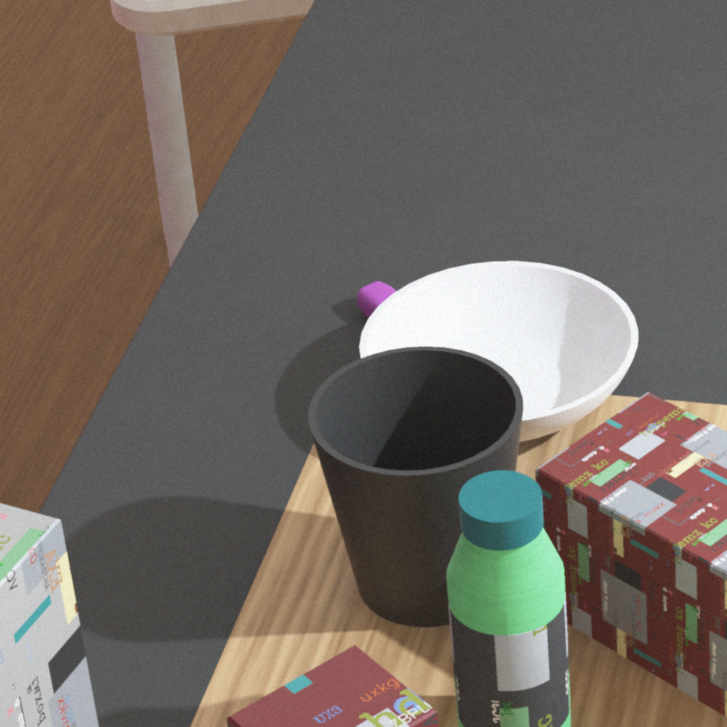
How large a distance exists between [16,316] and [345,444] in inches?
58.16

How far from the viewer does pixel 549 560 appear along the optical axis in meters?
0.99

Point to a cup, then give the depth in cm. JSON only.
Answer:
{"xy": [406, 432], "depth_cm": 112.8}

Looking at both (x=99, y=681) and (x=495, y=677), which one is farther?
(x=99, y=681)

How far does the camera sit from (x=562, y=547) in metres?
1.08

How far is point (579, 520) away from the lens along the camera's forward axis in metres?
1.06

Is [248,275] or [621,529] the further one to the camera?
[248,275]

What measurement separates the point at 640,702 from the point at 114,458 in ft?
0.92

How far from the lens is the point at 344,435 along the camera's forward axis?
1.11 meters

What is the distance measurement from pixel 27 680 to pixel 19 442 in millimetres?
1498

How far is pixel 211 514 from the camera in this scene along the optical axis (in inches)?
46.35

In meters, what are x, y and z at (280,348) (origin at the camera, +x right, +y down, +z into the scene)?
(-0.039, -0.007, 1.274)

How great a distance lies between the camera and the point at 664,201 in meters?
1.35

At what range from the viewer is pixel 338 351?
1.27 metres

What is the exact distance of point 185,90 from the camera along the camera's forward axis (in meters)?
2.87

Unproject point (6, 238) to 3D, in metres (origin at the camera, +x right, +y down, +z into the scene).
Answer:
(-0.347, -0.122, 2.665)

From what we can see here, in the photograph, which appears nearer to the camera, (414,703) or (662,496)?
(414,703)

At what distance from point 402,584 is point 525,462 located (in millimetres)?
122
